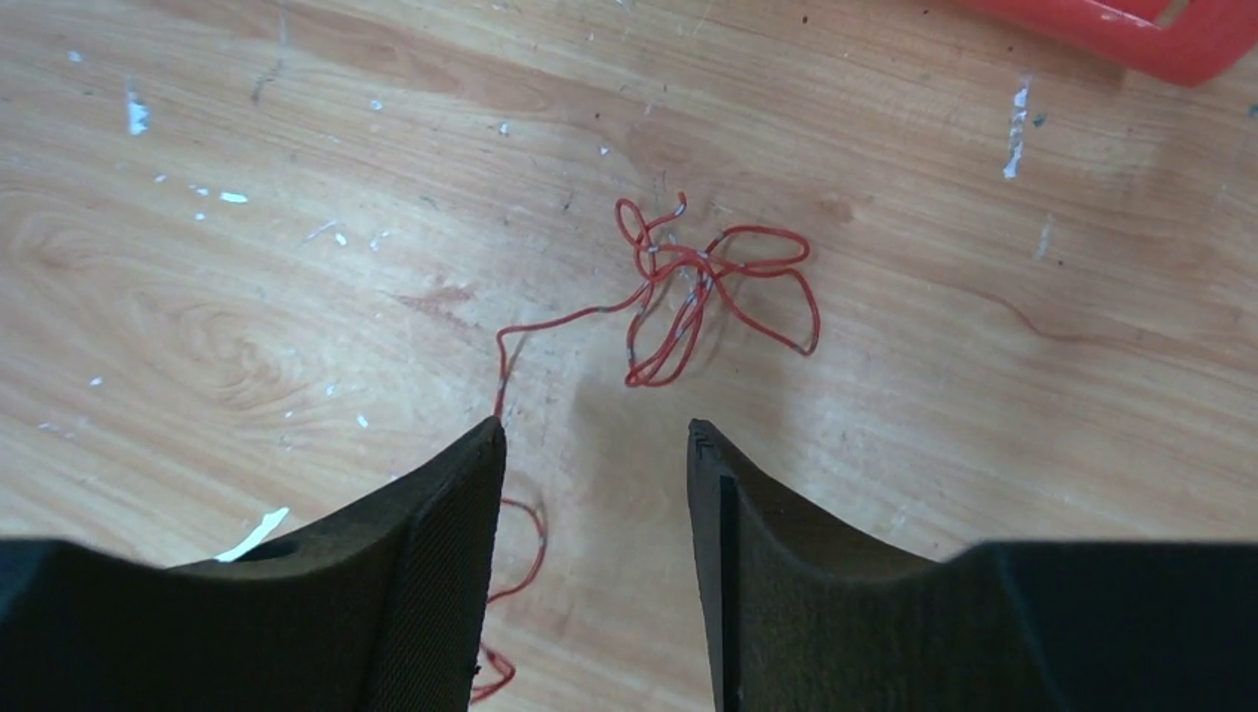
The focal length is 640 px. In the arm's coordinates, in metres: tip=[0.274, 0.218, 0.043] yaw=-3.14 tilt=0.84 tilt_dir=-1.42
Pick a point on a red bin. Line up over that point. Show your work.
Red bin: at (1181, 48)
Spot straight below the gripper: (620, 418)
Offset right in the image ≈ 0.116 m
Offset up in the image ≈ 0.080 m
Image right, in the arm's axes = (cos(yaw), sin(yaw)) = (cos(-3.14), sin(-3.14)) = (-1.000, -0.002)
Image up, in the arm's axes = (-sin(yaw), cos(yaw)) = (0.002, -1.000)
Move = offset right × image right + offset up × image up = 0.116 × (-1.000, -0.002) + 0.080 × (0.002, -1.000) = (-0.116, -0.080) m
Goal = tip + move = (0.274, 0.218) + (-0.116, -0.080) = (0.158, 0.138) m
Length of the move = √((-0.116)² + (-0.080)²) = 0.141 m
Lined up already (within 0.02 m)? 0.141 ≥ 0.02, so no
